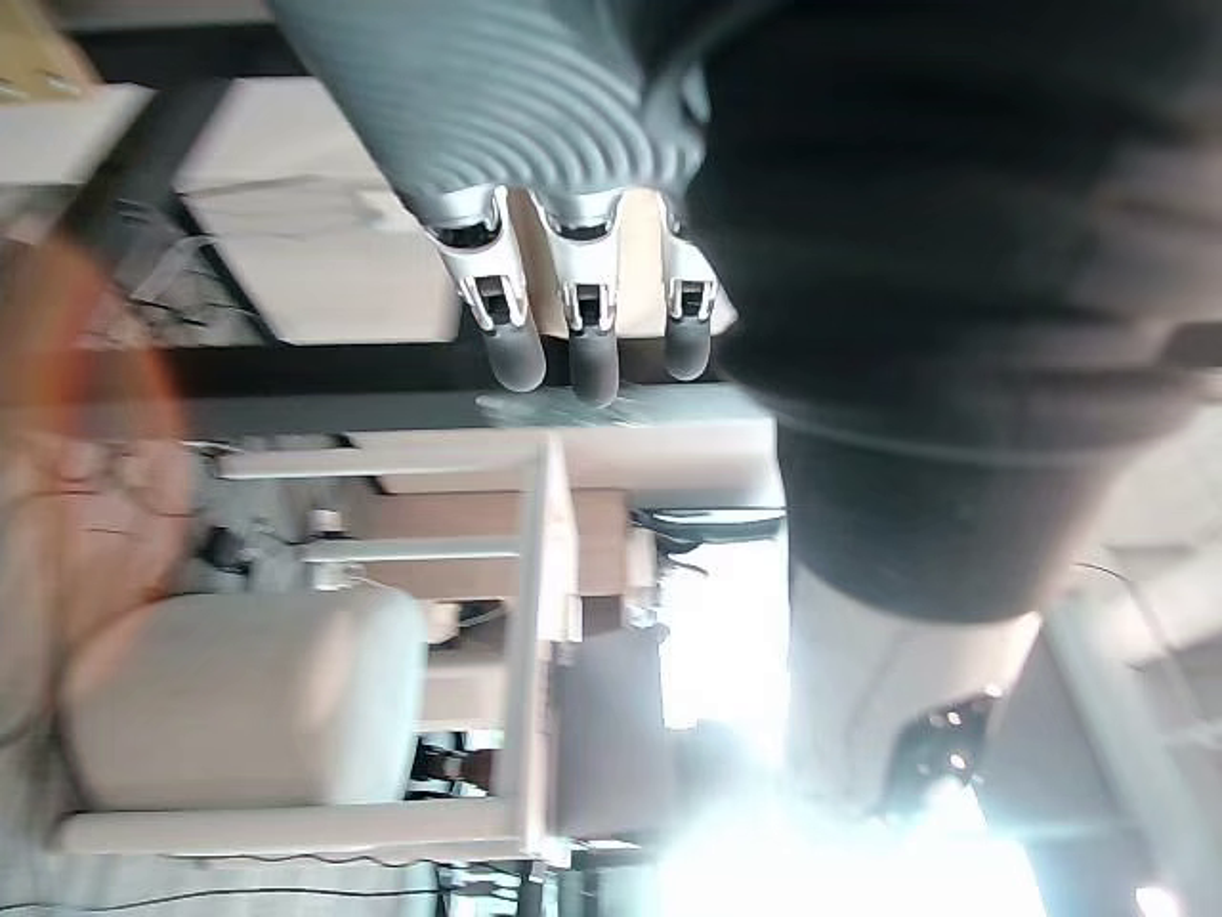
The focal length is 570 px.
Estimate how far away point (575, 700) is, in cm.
102.2
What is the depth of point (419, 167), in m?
0.08
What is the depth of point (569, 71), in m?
0.06
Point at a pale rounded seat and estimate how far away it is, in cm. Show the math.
Position in the image: (214, 702)
Opposite edges: (242, 595), (248, 807)
Size in the image = √((248 − 242)² + (807 − 595)²) = 212 px
True size ≈ 30.4 cm
Depth = focal length × true size ÷ size in the image = 570 × 30.4 ÷ 212 = 81.7 cm
